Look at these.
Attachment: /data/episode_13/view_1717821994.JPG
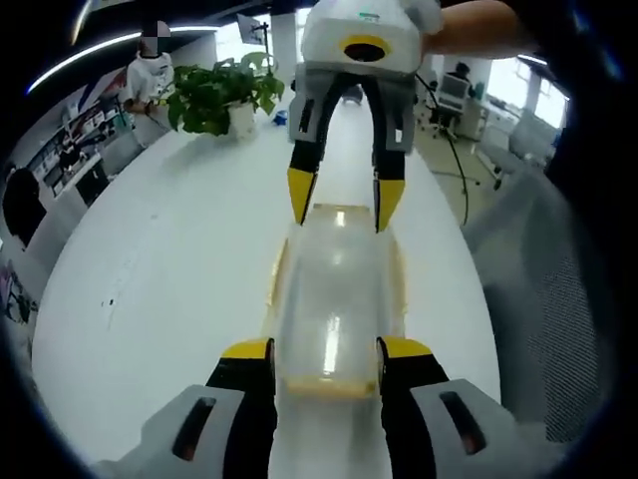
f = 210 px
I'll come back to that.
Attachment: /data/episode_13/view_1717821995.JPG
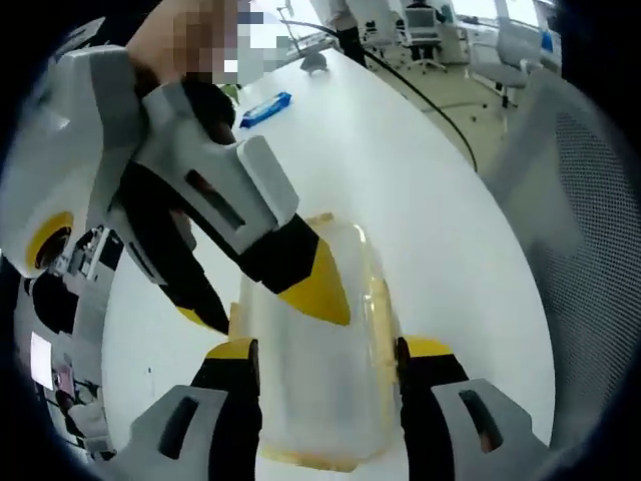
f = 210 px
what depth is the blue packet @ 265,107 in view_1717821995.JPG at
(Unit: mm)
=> 541 mm or so.
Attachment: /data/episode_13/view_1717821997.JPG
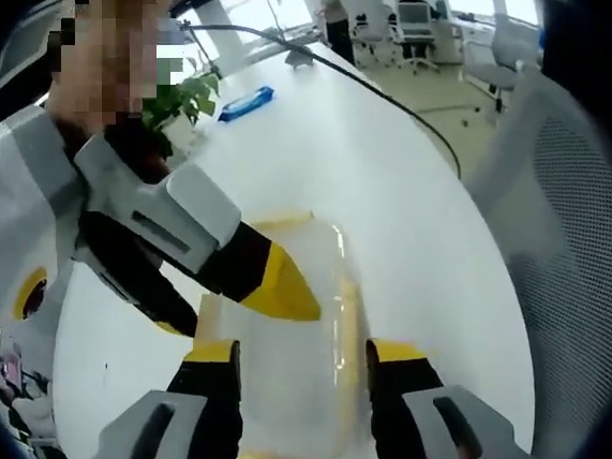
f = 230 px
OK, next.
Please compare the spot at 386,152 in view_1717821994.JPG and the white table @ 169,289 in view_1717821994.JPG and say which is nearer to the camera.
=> The closer one is the spot at 386,152 in view_1717821994.JPG.
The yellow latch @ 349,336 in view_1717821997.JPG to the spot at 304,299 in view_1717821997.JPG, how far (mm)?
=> 102 mm or so.
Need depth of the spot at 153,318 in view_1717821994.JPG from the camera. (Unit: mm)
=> Roughly 205 mm from the viewpoint.
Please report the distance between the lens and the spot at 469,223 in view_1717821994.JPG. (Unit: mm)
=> The spot at 469,223 in view_1717821994.JPG sits about 312 mm away.
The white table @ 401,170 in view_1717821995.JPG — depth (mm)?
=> I'd say 255 mm.
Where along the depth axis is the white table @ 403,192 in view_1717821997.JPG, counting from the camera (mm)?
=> Around 248 mm.
